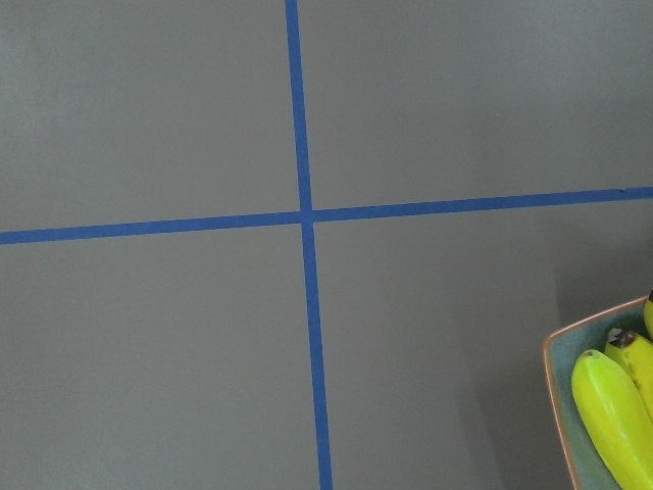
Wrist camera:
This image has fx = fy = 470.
(1) i need the depth for the point at column 84, row 208
Solution: around 15.5 inches
(2) Give the depth of the point at column 110, row 324 relative to the camera.
Solution: around 15.2 inches
(3) need distance the point at column 461, row 371 to the point at column 404, row 350
Solution: around 2.0 inches
(4) How far does the point at column 404, row 350 lie from the point of view of this shot?
Solution: around 15.4 inches
